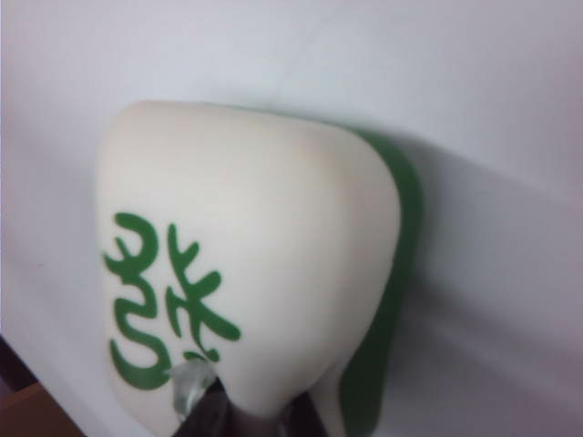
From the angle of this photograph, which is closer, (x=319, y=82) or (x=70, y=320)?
(x=319, y=82)

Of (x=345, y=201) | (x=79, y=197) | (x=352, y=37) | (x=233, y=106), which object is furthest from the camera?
(x=79, y=197)

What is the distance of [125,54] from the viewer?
0.631ft

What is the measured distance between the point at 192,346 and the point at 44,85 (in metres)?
0.20

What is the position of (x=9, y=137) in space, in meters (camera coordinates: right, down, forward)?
(-0.181, -0.051, 0.262)

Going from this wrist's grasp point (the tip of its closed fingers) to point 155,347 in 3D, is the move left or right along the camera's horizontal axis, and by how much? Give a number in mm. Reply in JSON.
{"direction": "left", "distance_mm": 30}

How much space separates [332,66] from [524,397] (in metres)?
0.12

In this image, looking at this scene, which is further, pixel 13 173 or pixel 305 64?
pixel 13 173

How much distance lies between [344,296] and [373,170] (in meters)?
0.03

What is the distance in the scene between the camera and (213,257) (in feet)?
0.31

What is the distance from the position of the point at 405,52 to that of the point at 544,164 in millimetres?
49

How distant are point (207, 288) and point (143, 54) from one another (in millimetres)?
135

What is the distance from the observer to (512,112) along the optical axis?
0.11m

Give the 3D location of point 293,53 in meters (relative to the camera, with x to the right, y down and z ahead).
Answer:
(-0.001, -0.057, 0.144)

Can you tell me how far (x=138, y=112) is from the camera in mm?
117

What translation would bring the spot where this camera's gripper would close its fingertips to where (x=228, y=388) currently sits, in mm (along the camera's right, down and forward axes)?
(-7, 2, -1)

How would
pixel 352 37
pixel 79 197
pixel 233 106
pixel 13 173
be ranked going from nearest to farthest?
pixel 352 37, pixel 233 106, pixel 79 197, pixel 13 173

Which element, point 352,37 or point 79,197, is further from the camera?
point 79,197

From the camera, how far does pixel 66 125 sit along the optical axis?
0.23 meters

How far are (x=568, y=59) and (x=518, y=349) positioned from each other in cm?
7.8

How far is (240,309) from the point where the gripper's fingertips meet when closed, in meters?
0.02

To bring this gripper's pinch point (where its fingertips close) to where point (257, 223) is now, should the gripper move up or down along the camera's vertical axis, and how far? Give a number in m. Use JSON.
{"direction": "up", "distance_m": 0.036}

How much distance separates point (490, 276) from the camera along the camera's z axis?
0.12m

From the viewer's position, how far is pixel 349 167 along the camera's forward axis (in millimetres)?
95

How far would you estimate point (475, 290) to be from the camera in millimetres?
123

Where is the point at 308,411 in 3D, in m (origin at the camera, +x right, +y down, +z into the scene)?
(0.002, 0.038, 0.082)

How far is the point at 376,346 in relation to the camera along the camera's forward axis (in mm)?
141
